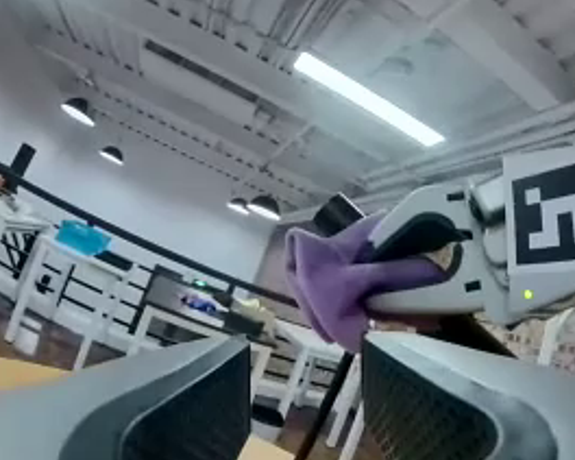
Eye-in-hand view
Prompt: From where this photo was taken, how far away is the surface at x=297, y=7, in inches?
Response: 81.2 inches

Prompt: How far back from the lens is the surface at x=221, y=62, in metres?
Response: 2.718 metres

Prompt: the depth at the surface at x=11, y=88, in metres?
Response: 3.590 metres

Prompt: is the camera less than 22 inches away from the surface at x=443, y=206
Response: yep

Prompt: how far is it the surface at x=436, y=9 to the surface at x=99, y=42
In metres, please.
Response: 4.080 metres

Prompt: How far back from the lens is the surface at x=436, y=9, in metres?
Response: 1.375 metres

